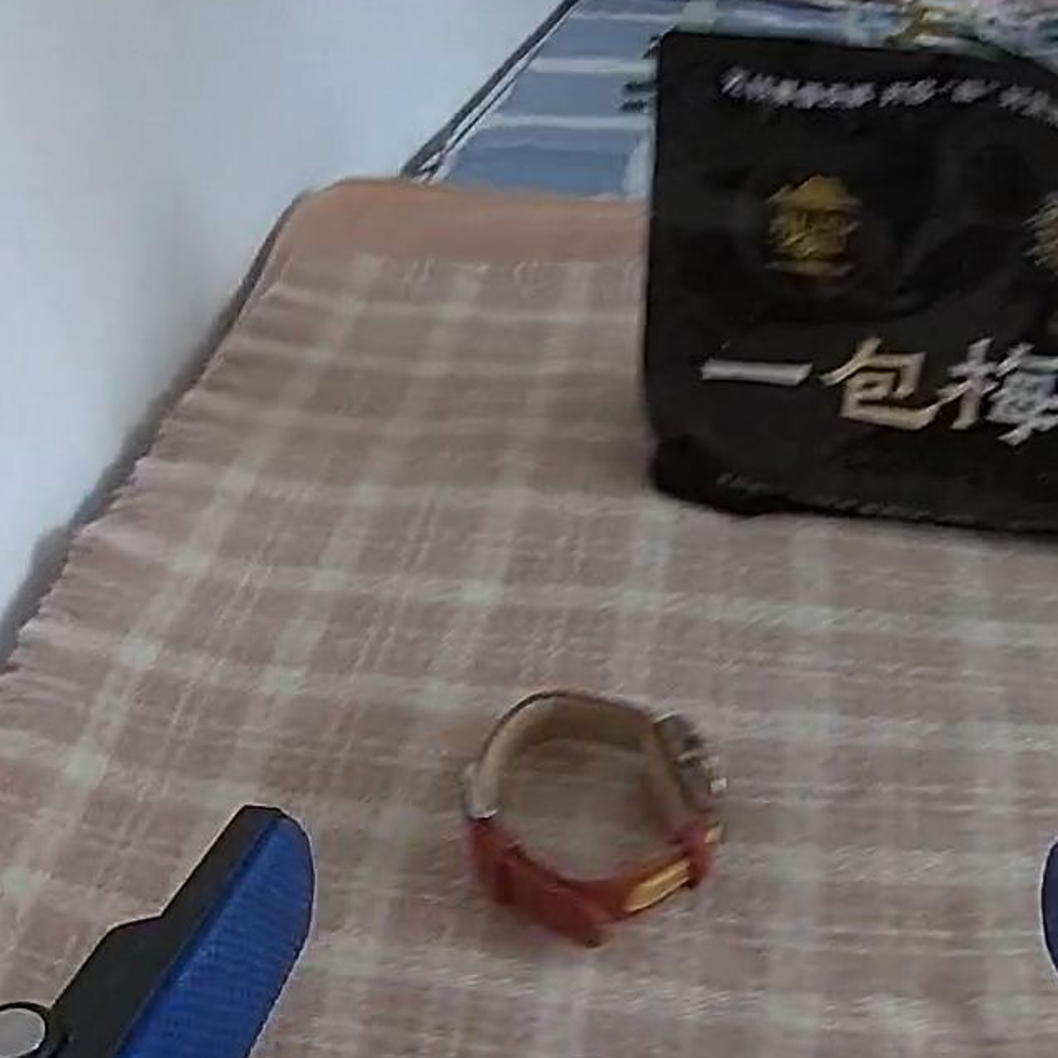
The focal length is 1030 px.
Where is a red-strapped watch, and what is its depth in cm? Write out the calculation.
Position in the image: (594, 818)
Opposite edges: (464, 775), (714, 858)
Apparent span = sqrt((714 - 464)^2 + (858 - 775)^2) = 263 px
Real span: about 6.0 cm
Depth = focal length * real span / apparent span = 1030 * 6.0 / 263 = 23.5 cm
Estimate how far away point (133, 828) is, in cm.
22.6
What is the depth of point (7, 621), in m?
0.28
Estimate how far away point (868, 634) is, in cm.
28.6
